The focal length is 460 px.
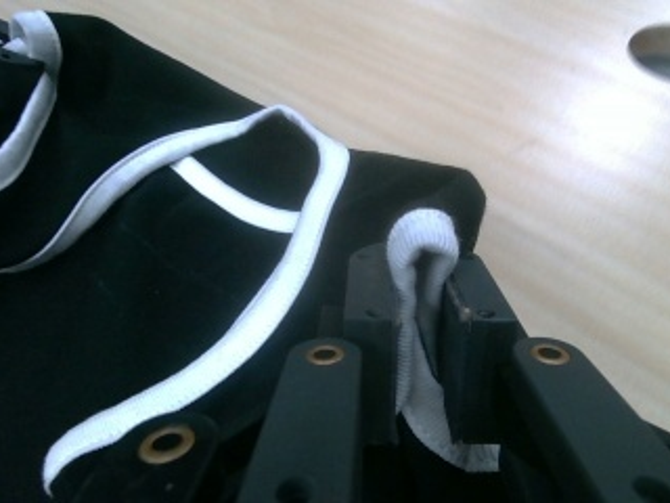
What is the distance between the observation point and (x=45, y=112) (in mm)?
201

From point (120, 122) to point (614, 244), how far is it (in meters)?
0.214

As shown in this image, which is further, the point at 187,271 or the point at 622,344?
the point at 187,271

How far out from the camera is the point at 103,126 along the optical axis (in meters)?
0.210

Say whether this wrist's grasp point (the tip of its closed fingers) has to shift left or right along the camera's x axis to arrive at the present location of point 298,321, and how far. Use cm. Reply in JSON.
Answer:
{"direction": "left", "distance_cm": 3.0}

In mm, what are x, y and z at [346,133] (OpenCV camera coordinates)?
(6, -55, 214)

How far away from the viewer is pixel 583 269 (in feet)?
0.531

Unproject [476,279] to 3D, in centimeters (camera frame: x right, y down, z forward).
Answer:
(2.9, 0.6, 8.9)

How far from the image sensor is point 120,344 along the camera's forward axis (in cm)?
16.3

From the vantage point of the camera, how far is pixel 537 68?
0.222 metres

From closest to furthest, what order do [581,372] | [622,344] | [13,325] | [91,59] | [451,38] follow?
1. [581,372]
2. [622,344]
3. [13,325]
4. [91,59]
5. [451,38]

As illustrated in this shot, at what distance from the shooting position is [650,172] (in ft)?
0.590

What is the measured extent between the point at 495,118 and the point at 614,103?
5.6cm

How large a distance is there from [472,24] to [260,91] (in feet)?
0.400

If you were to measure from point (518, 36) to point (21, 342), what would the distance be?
26.4 cm

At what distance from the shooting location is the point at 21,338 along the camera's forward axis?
0.170m

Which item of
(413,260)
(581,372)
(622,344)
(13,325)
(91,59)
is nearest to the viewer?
(581,372)

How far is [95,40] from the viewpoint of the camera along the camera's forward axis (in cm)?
20.0

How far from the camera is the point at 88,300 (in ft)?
0.576

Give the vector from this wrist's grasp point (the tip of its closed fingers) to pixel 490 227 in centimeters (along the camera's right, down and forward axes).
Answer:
(4.5, -1.8, 6.5)

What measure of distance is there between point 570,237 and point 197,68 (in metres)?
0.207

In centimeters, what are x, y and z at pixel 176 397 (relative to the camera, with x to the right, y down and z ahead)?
(-4.6, 4.3, 13.8)

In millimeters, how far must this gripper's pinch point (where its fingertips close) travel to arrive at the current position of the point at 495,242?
77

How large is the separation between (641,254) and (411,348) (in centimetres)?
11.9

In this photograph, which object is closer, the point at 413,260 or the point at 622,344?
the point at 413,260

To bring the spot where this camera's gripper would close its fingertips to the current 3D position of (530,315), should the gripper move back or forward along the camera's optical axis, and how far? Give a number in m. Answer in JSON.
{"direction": "forward", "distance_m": 0.044}
